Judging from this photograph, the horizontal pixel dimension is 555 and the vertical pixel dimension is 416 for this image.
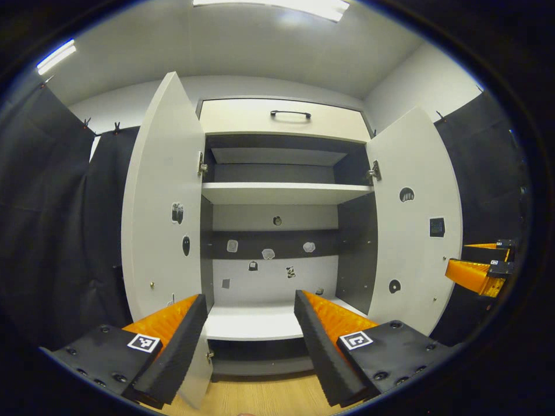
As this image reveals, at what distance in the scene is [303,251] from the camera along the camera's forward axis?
2.224ft

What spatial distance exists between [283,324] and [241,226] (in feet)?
1.35

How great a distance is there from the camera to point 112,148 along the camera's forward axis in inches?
27.24

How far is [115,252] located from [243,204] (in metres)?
0.72

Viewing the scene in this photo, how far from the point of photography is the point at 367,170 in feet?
1.52

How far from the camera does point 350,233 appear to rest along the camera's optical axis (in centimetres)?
56.9

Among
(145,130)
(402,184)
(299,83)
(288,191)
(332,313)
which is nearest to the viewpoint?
(332,313)

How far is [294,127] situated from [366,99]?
6.922ft

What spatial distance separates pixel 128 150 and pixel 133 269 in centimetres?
101.6

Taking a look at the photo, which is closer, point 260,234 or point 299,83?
point 260,234

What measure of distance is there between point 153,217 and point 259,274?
0.56 m

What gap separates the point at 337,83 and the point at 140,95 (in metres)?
2.13

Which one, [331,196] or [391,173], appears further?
[331,196]

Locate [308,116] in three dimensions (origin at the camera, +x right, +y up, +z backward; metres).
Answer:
(0.092, 0.276, -0.438)

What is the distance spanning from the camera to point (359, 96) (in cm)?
177.6

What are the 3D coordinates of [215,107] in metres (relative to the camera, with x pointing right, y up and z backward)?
(-0.155, 0.314, -0.417)

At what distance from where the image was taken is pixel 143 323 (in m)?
0.07

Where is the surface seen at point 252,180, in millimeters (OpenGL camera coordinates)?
(-91, 116, -679)

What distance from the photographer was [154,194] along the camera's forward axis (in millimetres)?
175

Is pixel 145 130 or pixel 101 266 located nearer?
pixel 145 130

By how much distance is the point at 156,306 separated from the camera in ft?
0.48

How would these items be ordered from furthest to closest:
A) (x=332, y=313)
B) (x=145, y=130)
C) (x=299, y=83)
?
(x=299, y=83) → (x=145, y=130) → (x=332, y=313)

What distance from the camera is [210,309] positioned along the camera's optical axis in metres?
0.53
